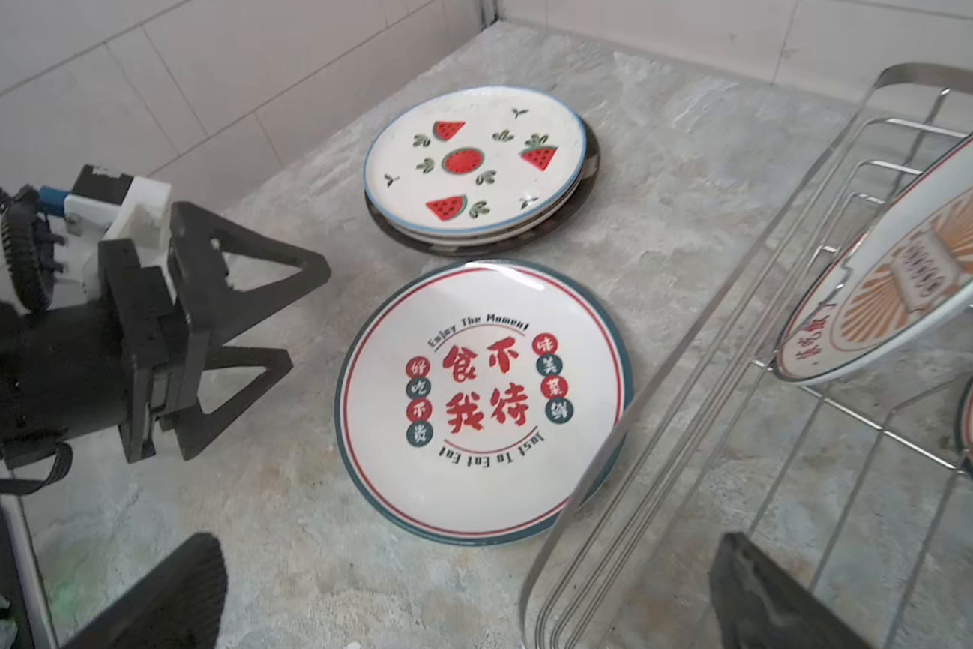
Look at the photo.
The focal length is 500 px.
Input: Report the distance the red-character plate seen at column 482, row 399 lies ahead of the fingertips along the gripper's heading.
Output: ~20.9 cm
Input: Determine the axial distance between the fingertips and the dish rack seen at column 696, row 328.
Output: ~23.9 cm
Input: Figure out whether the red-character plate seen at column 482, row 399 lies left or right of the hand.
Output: right
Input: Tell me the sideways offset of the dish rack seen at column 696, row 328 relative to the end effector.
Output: right 17.4 cm
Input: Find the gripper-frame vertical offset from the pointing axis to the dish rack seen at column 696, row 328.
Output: down 10.5 cm
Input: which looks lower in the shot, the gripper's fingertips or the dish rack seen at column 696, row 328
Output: the gripper's fingertips
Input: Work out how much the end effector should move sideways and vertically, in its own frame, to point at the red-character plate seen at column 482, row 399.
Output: right 2.2 cm / down 13.8 cm
